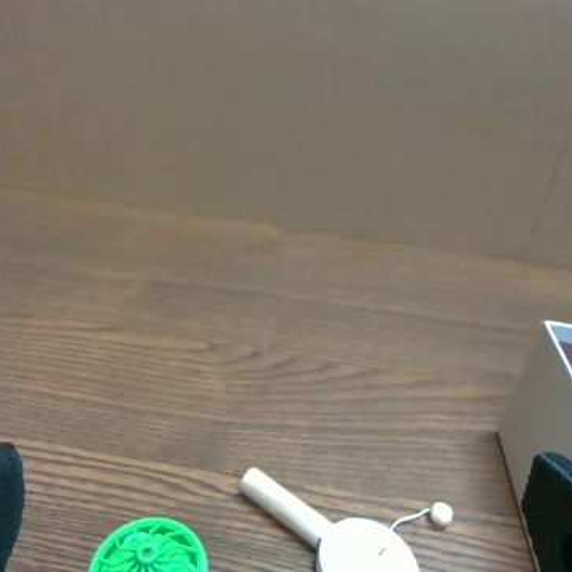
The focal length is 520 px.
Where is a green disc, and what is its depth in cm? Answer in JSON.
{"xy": [154, 545], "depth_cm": 23.3}
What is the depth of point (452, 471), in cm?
32.1
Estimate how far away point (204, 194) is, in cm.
61.3
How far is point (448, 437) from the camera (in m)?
0.346
